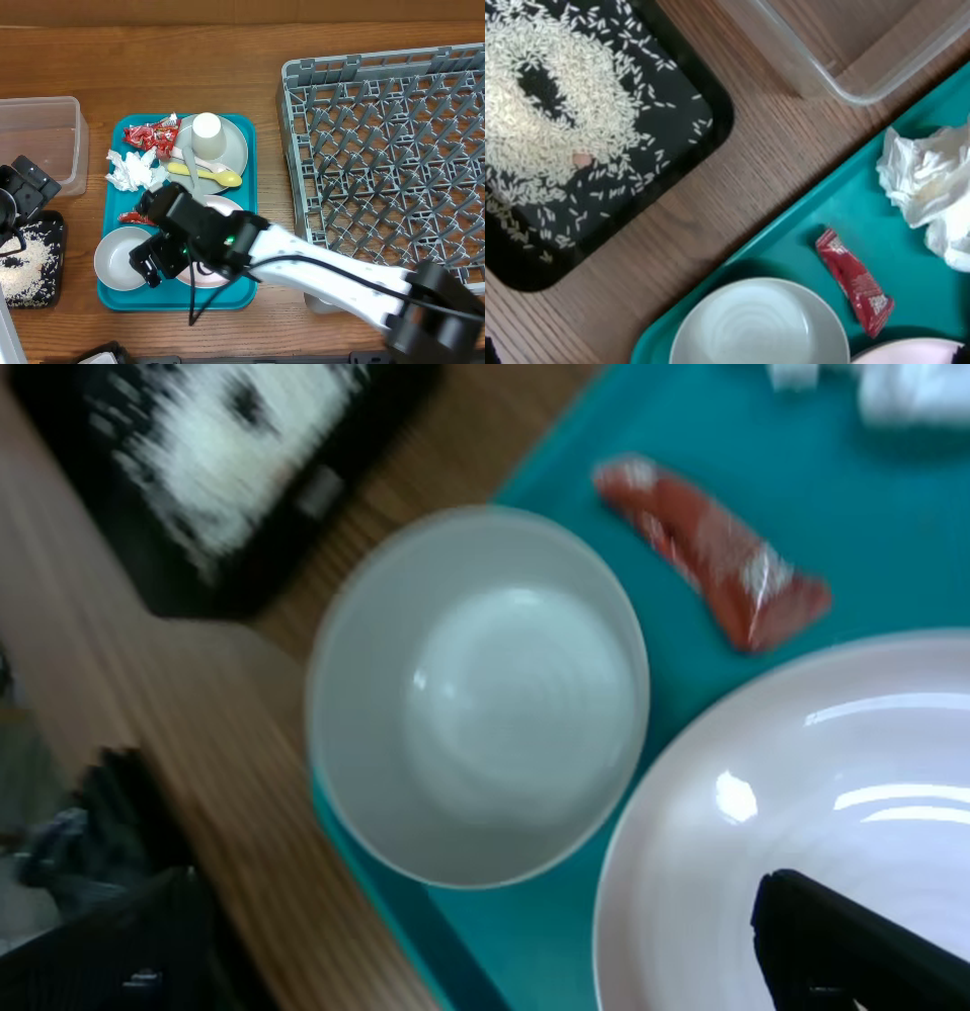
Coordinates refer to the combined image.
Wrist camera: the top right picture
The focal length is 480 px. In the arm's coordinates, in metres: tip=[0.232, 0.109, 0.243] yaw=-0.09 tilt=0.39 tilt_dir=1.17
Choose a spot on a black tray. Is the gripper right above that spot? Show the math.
Black tray: at (680, 127)
Where the gripper would land: (681, 210)
Offset right in the image ≈ 0.000 m
Offset up in the image ≈ 0.059 m
Image right, in the arm's axes = (cos(yaw), sin(yaw)) = (cos(-0.09), sin(-0.09)) = (0.996, -0.090)
Image up, in the arm's axes = (-sin(yaw), cos(yaw)) = (0.090, 0.996)
Move = offset right × image right + offset up × image up = 0.000 × (0.996, -0.090) + 0.059 × (0.090, 0.996) = (0.005, 0.059) m
Goal = tip + move = (0.232, 0.109) + (0.005, 0.059) = (0.237, 0.168) m
Length of the move = √(0.005² + 0.059²) = 0.059 m
Lined up (within 0.02 m)? 0.059 ≥ 0.02, so no
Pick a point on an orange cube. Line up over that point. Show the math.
Orange cube: at (579, 158)
Where the gripper would land: (681, 210)
Offset right in the image ≈ -0.071 m
Offset up in the image ≈ 0.038 m
Image right, in the arm's axes = (cos(yaw), sin(yaw)) = (cos(-0.09), sin(-0.09)) = (0.996, -0.090)
Image up, in the arm's axes = (-sin(yaw), cos(yaw)) = (0.090, 0.996)
Move = offset right × image right + offset up × image up = -0.071 × (0.996, -0.090) + 0.038 × (0.090, 0.996) = (-0.067, 0.044) m
Goal = tip + move = (0.232, 0.109) + (-0.067, 0.044) = (0.165, 0.153) m
Length of the move = √((-0.067)² + 0.044²) = 0.080 m
Lined up already (within 0.02 m)? 0.080 ≥ 0.02, so no
